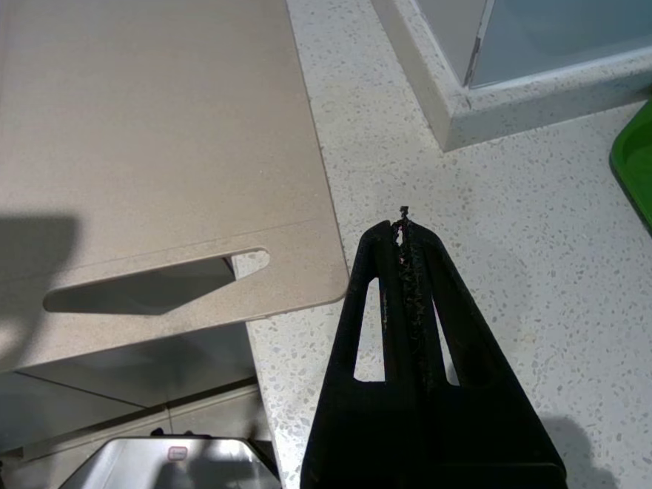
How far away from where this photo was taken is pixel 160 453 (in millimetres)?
847

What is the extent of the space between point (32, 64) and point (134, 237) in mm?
192

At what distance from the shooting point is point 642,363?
265mm

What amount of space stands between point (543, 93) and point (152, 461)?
84.4 cm

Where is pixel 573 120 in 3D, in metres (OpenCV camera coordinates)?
(0.192, -0.096, 0.359)

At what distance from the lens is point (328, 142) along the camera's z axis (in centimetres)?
36.1

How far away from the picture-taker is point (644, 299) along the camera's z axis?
284mm

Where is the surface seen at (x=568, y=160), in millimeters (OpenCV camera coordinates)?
(179, -62, 342)

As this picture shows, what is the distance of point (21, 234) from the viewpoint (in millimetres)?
336

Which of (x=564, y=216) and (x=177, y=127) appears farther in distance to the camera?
(x=177, y=127)

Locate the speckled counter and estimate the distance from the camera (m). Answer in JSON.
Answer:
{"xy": [507, 298], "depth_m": 0.292}

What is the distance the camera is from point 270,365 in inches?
11.43

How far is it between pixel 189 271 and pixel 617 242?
0.287 m

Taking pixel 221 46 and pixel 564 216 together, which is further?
pixel 221 46

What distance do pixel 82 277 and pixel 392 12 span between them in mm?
304

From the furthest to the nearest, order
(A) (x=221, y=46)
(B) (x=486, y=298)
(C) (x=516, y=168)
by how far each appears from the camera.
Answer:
(A) (x=221, y=46), (C) (x=516, y=168), (B) (x=486, y=298)

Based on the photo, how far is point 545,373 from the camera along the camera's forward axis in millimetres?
268

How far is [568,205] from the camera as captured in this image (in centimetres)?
32.3
